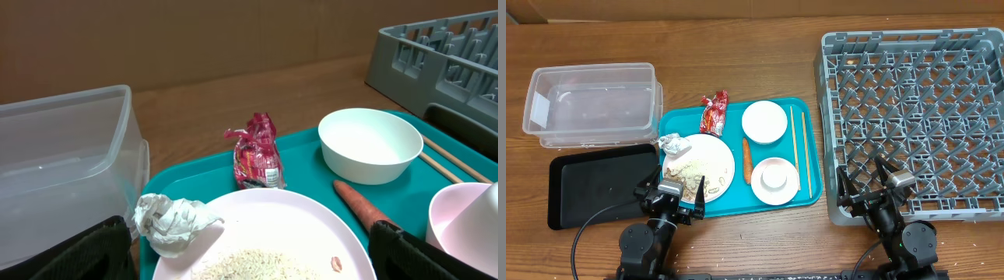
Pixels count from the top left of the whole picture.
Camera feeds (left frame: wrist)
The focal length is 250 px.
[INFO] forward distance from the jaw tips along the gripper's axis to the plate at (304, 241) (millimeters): 107
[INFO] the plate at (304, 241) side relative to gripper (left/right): right
